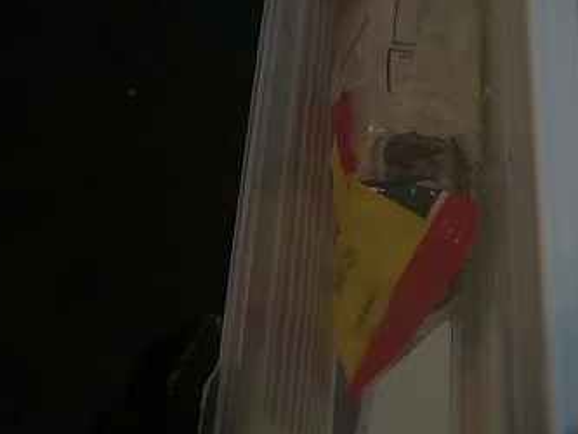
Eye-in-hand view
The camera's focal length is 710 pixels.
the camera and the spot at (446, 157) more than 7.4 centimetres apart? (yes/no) yes
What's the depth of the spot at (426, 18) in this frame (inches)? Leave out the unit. 5.5
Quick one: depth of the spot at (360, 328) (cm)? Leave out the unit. 12.0
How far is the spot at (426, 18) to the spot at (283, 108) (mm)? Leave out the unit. 33
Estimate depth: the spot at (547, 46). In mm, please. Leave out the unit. 114
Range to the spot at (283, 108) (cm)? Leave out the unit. 14.3
